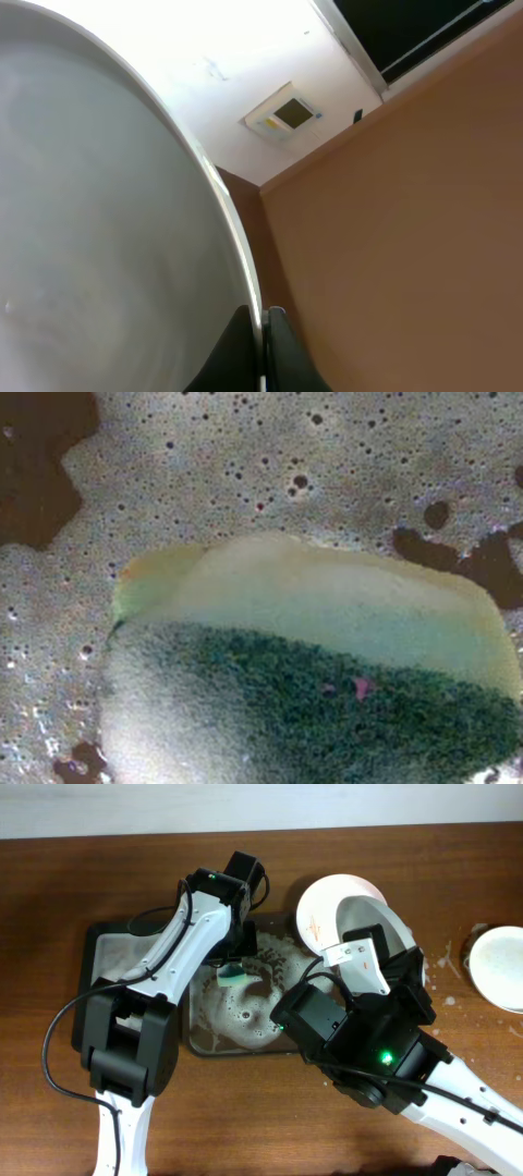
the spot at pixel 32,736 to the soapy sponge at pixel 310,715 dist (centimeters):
8.9
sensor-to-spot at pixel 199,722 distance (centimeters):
8.0
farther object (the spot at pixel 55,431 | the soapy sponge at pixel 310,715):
spot at pixel 55,431
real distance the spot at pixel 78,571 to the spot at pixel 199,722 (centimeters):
6.5
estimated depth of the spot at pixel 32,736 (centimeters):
14.4
